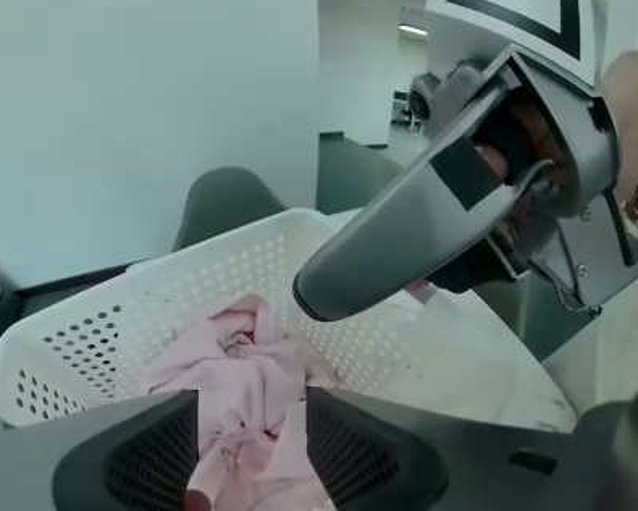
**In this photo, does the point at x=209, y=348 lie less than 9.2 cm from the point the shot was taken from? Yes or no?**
No

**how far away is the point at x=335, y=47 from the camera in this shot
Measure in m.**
3.089

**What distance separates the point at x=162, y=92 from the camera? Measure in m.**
0.907

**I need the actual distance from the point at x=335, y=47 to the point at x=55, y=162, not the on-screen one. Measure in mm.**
3833

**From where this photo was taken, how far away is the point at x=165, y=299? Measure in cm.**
20.8

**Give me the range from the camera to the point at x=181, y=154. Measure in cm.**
114.5

